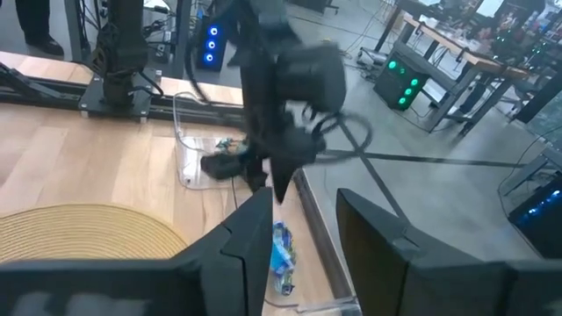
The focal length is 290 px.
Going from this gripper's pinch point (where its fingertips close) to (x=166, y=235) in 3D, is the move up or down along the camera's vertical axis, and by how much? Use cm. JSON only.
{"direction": "down", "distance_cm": 10.0}

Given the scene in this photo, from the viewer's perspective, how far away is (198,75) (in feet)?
8.513

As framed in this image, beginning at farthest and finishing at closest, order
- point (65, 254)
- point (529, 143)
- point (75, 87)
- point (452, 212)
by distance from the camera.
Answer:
point (529, 143)
point (452, 212)
point (75, 87)
point (65, 254)

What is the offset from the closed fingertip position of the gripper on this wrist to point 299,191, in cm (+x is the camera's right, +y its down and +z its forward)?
(2.8, 5.3, 47.2)

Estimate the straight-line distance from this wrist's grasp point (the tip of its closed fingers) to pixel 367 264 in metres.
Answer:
0.035

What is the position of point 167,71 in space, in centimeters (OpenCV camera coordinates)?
(-84.2, -63.1, 209.3)

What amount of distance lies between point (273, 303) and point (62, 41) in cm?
272.7

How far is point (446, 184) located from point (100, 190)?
262.5cm

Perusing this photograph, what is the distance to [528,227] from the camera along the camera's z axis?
87.64 inches

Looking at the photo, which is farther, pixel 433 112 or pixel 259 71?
pixel 433 112

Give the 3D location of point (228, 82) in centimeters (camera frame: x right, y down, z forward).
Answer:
(-49.1, -70.2, 266.5)

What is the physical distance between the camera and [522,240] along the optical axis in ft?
7.102

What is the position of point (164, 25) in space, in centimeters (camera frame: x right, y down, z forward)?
(-95.2, -107.1, 230.6)

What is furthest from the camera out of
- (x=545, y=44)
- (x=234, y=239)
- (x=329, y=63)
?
(x=545, y=44)

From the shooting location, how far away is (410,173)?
2.391 m

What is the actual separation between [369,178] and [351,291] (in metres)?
1.835

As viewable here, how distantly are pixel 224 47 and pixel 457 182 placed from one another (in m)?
2.422

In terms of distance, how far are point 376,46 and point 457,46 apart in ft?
6.046

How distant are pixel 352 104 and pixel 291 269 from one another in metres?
2.871

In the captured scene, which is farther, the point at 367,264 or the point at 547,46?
the point at 547,46

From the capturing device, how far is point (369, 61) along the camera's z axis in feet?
13.558

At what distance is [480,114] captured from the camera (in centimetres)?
328.7

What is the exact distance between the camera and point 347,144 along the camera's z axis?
2.448 metres

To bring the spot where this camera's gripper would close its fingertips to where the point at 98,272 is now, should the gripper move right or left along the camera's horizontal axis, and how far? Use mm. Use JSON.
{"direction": "left", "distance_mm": 32}

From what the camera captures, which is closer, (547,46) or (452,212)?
(452,212)

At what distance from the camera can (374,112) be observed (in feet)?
10.139

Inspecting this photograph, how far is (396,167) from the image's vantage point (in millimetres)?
2398
